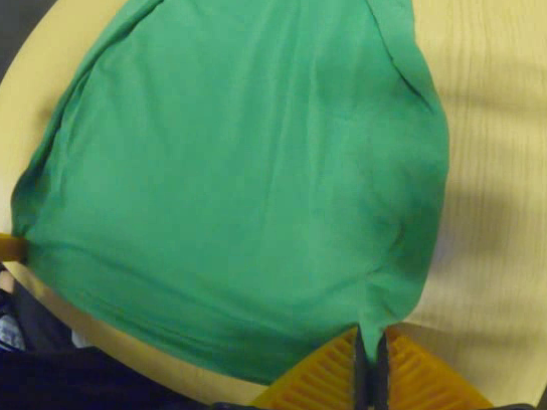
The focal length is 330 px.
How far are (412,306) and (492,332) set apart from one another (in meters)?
0.044

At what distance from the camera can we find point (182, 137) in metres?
0.192

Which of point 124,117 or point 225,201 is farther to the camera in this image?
point 124,117

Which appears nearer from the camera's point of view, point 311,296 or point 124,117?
point 311,296

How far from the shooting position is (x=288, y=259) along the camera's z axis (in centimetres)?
16.0

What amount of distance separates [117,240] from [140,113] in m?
0.098

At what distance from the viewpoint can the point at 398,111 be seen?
0.487ft

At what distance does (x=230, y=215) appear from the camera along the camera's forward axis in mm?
174

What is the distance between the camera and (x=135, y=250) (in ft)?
0.641

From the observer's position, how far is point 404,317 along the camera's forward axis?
0.135m

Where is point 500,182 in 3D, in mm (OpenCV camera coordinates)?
(107, -12, 126)

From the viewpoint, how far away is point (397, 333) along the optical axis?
0.128 meters

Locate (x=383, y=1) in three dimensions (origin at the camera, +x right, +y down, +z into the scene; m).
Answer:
(0.059, -0.151, 0.162)

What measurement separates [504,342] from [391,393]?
80mm

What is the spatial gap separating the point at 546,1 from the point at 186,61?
0.266 m

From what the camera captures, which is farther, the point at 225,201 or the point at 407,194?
the point at 225,201

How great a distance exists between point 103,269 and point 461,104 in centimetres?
25.7

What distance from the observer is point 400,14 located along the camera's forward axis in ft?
0.514

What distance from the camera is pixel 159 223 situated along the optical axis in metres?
0.190

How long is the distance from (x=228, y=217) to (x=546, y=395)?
20.8 centimetres

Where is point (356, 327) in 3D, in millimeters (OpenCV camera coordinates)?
(36, 66, 140)
